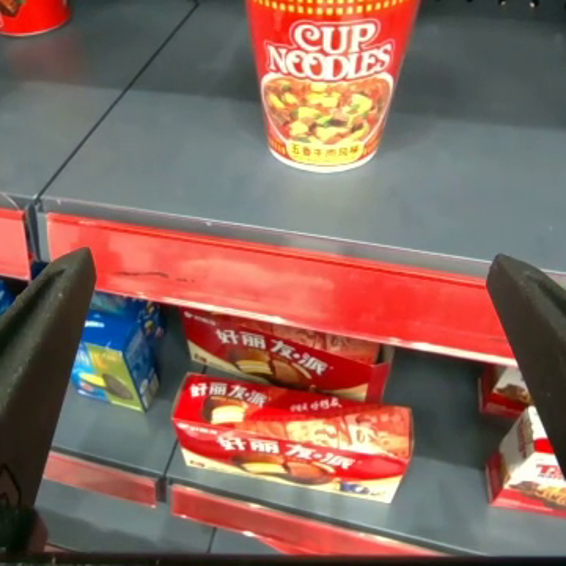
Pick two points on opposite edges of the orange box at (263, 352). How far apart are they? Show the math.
Real size ≈ 25.2 cm
Endpoints: (187, 338), (387, 375)
Apparent size = sqrt((387 - 187)^2 + (375 - 338)^2) = 203 px
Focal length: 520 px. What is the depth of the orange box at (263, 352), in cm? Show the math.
Distance = focal length * real size / apparent size = 520 * 25.2 / 203 = 64.6 cm
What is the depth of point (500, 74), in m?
0.37
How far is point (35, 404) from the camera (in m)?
0.09
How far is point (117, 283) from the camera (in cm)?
29.9
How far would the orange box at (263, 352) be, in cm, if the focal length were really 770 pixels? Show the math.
Distance = focal length * real size / apparent size = 770 * 25.2 / 203 = 95.6 cm
